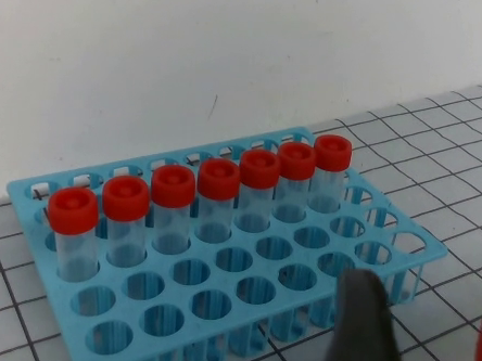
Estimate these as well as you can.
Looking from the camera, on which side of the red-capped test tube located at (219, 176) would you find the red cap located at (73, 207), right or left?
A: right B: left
B
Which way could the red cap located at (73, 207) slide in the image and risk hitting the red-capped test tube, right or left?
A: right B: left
A
